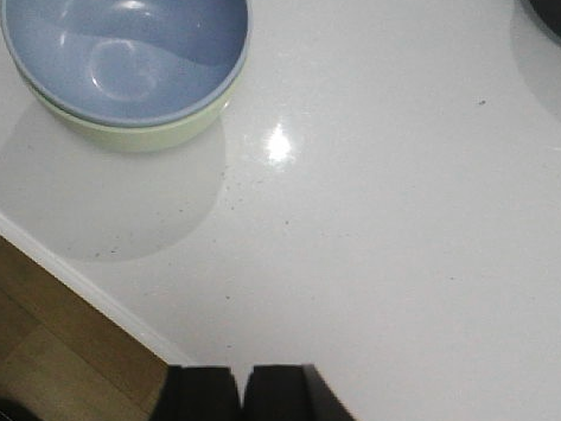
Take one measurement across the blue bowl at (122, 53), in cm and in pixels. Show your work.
Physical size ≈ 12.2 cm
Edge pixels: (11, 54), (244, 54)
Size in pixels = 244 − 11 = 233 px
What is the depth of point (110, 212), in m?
0.354
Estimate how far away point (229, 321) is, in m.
0.334
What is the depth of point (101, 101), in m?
0.361
